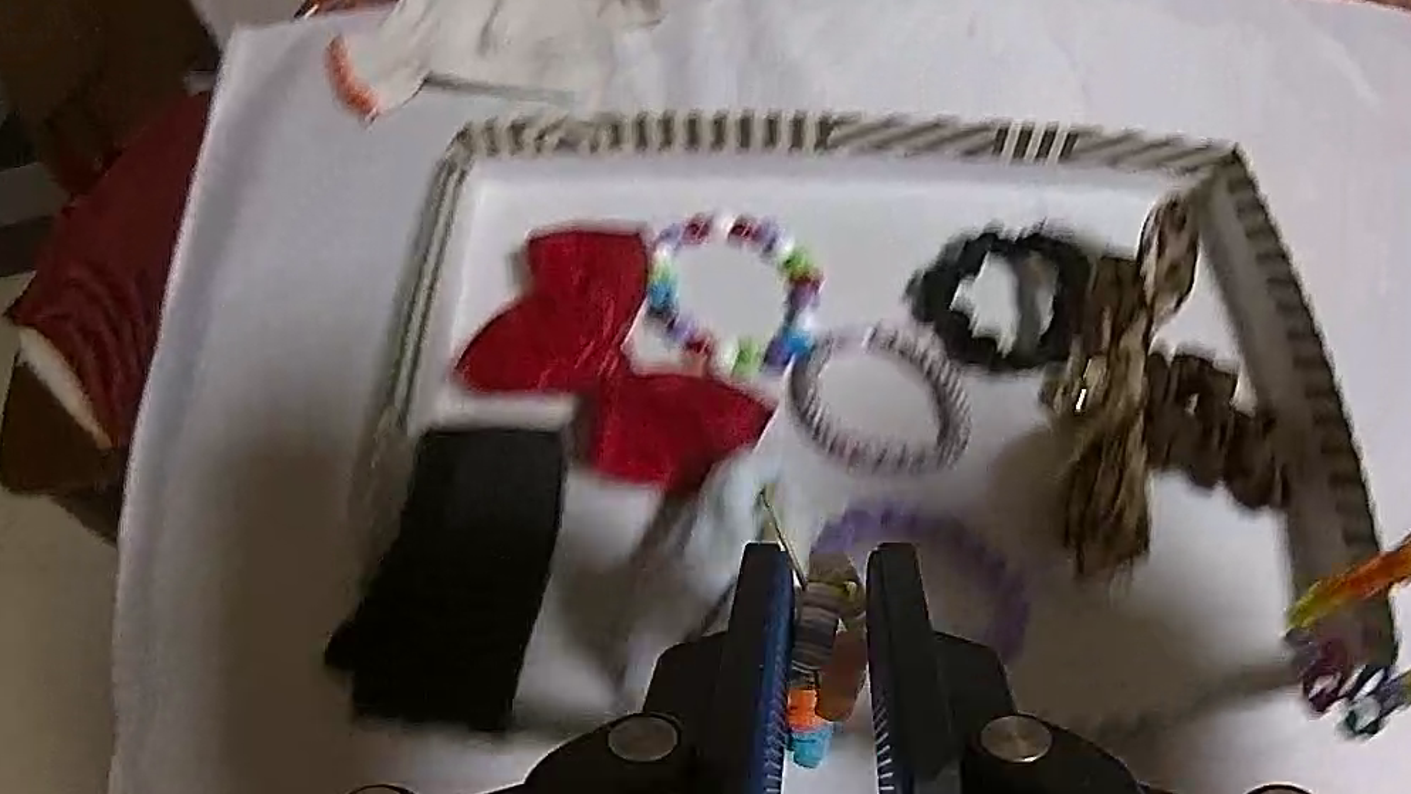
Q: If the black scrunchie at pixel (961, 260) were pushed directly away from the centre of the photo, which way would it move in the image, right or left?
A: Right
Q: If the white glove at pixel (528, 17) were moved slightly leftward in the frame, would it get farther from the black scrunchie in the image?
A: Yes
